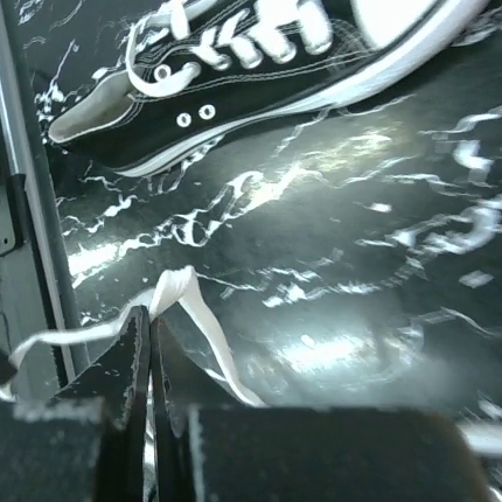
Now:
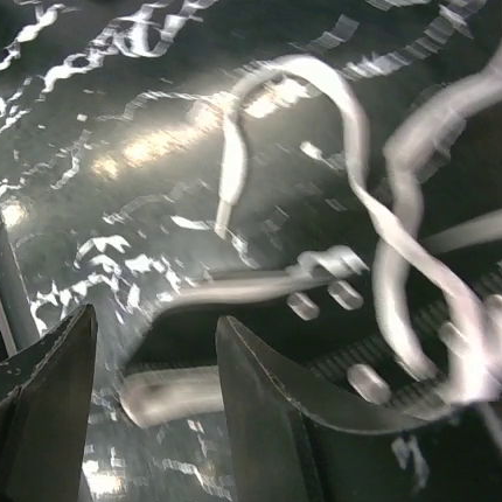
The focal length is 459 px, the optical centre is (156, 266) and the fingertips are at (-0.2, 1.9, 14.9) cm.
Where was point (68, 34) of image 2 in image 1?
[139, 218]
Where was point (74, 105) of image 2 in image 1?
[140, 269]
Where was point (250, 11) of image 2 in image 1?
[268, 228]
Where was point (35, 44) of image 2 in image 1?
[116, 220]
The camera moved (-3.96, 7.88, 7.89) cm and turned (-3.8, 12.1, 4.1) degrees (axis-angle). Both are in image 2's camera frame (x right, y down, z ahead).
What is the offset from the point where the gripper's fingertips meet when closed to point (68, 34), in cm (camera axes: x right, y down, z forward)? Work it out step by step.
In image 1: (139, 218)
Lens distortion: small
With the camera's turn undone = (139, 218) rotated by (3.8, -12.1, -4.1) degrees = (34, 190)
Parallax in y = 190 − 34 = 156 px
Pixels from centre = 190 − 266 = -76 px
Depth = (focal length × move down − pixels from centre × move ahead) ÷ parallax = (459 × 7.88 − (-76) × 7.89) ÷ 156 = (3616.92 − (-599.64)) ÷ 156 = 4216.56 ÷ 156 = 27.0 cm
Right of the camera = (x − centre x) × depth ÷ focal length = (68 − 156) × 27.0 ÷ 459 = -5.2 cm
Down from the camera = (y − centre y) × depth ÷ focal length = (34 − 266) × 27.0 ÷ 459 = -13.6 cm
From the fingertips = (right, down, depth) − fingertips = (-5.2, -13.6, 27.0) − (-0.2, 1.9, 14.9) = (-5.0, -15.5, 12.1) cm
Between the fingers? no
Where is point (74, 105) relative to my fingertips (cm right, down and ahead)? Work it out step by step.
In image 1: (140, 269)
Lens distortion: small
With the camera's turn undone = (140, 269) rotated by (3.8, -12.1, -4.1) degrees = (40, 243)
Parallax in y = 243 − 105 = 138 px
Pixels from centre = 243 − 266 = -23 px
Depth = (focal length × move down − pixels from centre × move ahead) ÷ parallax = (459 × 7.88 − (-23) × 7.89) ÷ 138 = (3616.92 − (-181.47)) ÷ 138 = 3798.39 ÷ 138 = 27.5 cm
Right of the camera = (x − centre x) × depth ÷ focal length = (74 − 156) × 27.5 ÷ 459 = -4.9 cm
Down from the camera = (y − centre y) × depth ÷ focal length = (105 − 266) × 27.5 ÷ 459 = -9.6 cm
From the fingertips = (right, down, depth) − fingertips = (-4.9, -9.6, 27.5) − (-0.2, 1.9, 14.9) = (-4.7, -11.5, 12.6) cm
Between the fingers? no
